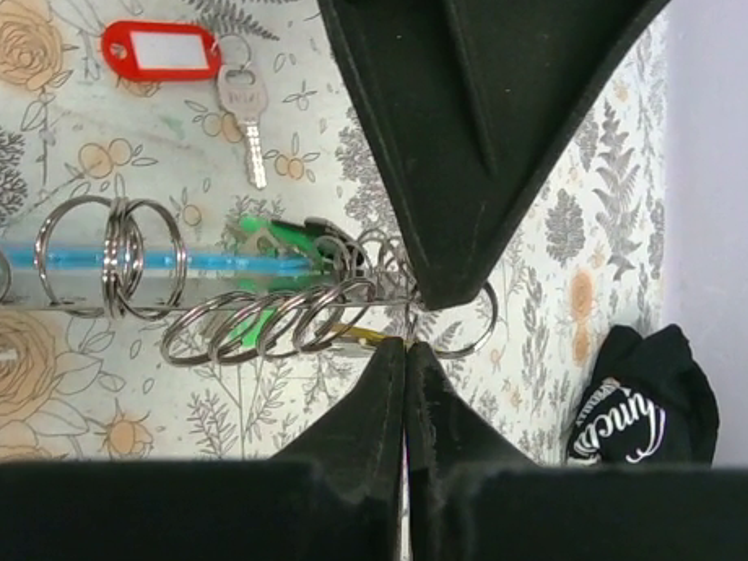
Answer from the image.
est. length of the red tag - 2 inches
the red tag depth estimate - 9 inches
